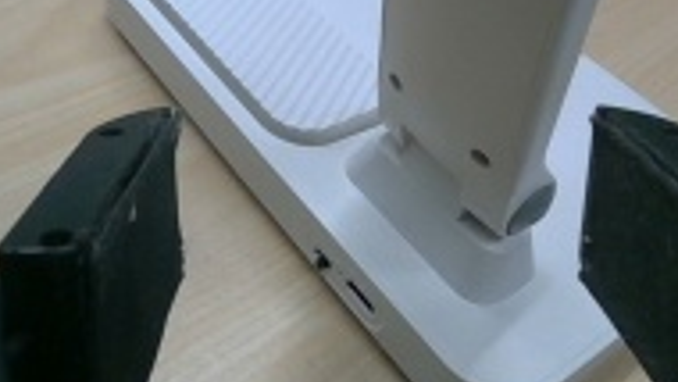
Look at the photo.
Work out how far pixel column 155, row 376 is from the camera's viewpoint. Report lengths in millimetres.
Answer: 158 millimetres.
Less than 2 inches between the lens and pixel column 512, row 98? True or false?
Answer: False.
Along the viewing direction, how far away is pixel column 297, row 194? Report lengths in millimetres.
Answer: 175 millimetres.
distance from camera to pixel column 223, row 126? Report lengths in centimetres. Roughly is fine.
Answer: 19 centimetres.
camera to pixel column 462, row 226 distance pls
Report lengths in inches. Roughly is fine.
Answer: 6 inches.
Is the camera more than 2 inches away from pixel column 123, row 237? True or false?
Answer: True.
